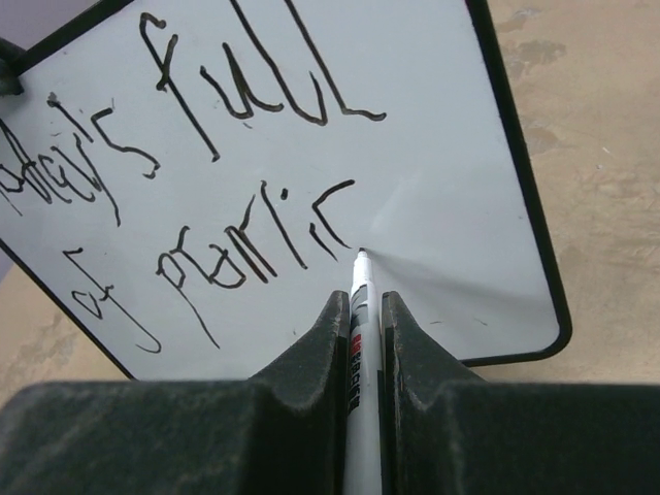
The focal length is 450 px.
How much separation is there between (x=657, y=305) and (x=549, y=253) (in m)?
0.090

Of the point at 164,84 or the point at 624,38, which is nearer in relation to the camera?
the point at 164,84

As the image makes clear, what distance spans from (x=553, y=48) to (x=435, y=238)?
9.14 inches

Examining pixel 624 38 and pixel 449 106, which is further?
pixel 624 38

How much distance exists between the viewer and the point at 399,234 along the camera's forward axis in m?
0.190

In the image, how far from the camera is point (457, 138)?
15.8cm

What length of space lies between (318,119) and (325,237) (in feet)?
0.181

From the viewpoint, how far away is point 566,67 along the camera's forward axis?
30.5cm

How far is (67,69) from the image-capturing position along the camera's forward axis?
0.652 ft

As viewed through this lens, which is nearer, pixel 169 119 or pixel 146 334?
pixel 169 119

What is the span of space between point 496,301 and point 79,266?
23.9 cm

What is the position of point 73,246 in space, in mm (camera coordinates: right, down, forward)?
(-146, 0, 270)

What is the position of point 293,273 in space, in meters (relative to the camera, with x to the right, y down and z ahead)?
(-0.018, 0.013, 0.225)

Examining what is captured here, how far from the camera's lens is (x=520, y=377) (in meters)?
0.229

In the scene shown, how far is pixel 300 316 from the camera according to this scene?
0.242 metres

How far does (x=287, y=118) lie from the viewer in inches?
6.95

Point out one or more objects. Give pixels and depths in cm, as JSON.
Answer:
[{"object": "slim white marker", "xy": [360, 276], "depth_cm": 17.0}, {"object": "whiteboard", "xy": [442, 237], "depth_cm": 18.3}]

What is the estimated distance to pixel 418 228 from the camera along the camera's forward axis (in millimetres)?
185
